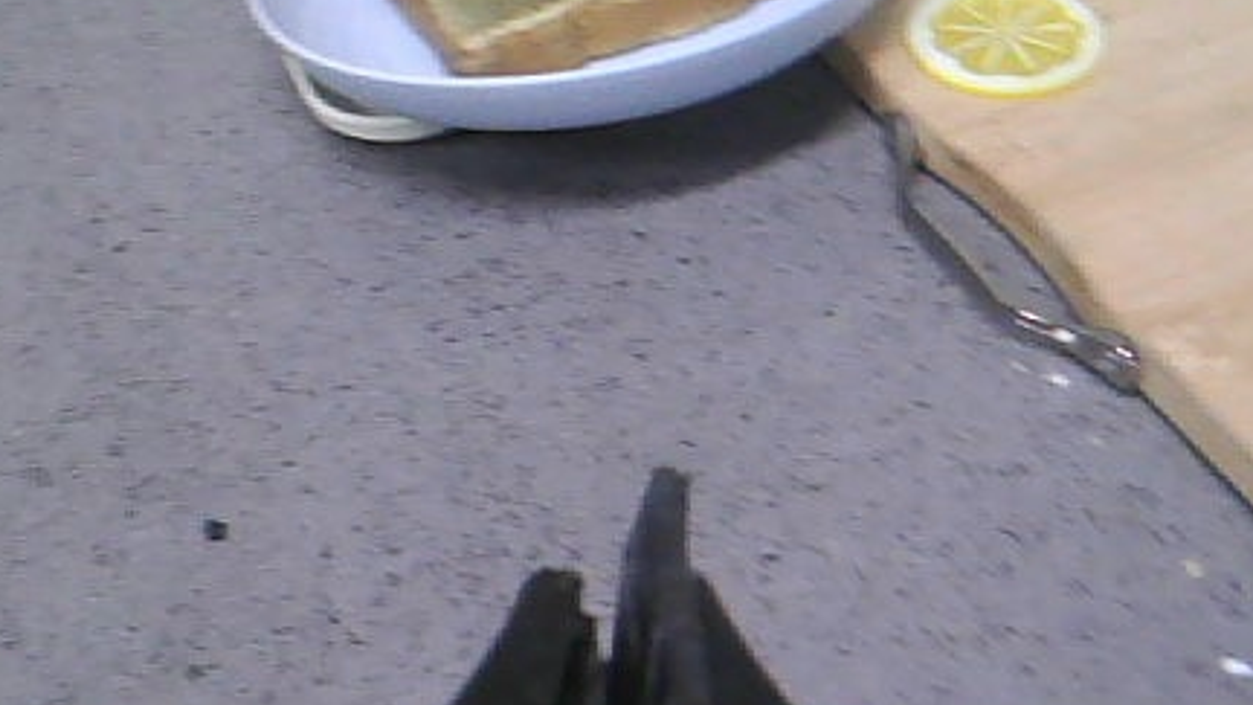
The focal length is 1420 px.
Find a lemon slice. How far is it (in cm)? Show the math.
Location: (1007, 39)
Edge pixels: (906, 39), (1103, 39)
Apparent span = 1103 - 906 = 197 px
Physical span ≈ 5.9 cm
Depth = focal length × physical span / apparent span = 1420 × 5.9 / 197 = 42.5 cm
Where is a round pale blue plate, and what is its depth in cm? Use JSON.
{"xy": [317, 4], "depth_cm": 48.3}
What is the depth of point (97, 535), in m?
0.36
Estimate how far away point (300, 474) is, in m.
0.37
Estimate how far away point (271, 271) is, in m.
0.43
